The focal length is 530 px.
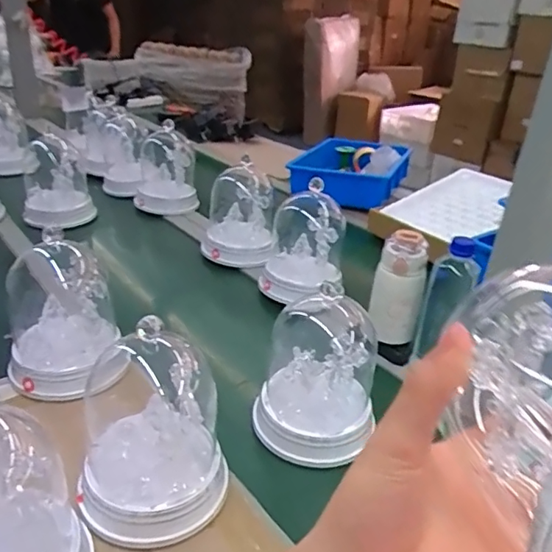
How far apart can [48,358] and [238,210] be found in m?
0.523

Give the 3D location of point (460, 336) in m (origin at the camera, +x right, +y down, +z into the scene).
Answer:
(0.077, 0.025, 0.220)

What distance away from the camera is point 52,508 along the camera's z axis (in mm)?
477

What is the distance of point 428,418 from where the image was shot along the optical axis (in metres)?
0.226

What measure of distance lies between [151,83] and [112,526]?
8.047 ft

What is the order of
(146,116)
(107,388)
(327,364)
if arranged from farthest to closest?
(146,116), (107,388), (327,364)

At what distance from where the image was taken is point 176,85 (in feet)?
8.682

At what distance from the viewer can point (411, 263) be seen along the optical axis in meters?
0.758

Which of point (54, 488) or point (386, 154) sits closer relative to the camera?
point (54, 488)

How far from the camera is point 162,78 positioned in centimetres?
264.8

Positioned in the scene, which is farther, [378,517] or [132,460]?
[132,460]

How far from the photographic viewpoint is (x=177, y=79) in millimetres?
2665

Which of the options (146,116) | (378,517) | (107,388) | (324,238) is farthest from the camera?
(146,116)

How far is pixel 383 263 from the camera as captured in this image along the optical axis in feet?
2.495

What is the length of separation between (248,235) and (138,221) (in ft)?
1.136

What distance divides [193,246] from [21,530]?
0.791 meters

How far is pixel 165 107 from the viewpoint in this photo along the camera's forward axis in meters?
2.436

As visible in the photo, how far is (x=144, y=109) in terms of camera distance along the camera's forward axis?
94.86 inches

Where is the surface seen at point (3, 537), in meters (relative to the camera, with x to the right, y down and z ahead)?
(-0.233, 0.223, 0.451)

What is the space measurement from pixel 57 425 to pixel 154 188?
72.0cm

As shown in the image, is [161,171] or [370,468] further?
[161,171]

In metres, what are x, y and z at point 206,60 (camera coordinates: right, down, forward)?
(-0.358, -1.108, 2.721)

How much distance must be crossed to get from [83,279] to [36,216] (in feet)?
1.866
